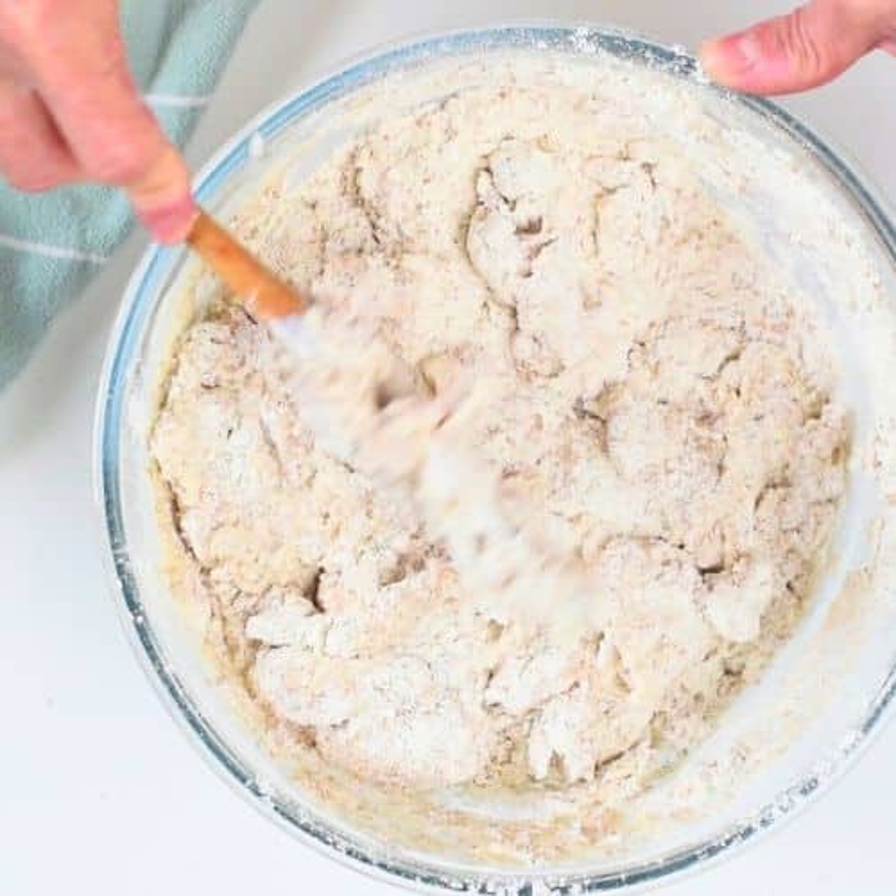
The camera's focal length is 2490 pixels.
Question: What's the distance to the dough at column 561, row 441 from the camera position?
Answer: Roughly 80.2 centimeters

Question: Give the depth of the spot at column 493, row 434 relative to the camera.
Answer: Roughly 79.7 centimeters

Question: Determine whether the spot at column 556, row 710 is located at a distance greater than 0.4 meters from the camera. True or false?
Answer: True

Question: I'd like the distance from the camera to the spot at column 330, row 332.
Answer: Roughly 74.0 centimeters

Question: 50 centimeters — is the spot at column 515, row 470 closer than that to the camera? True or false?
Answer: False

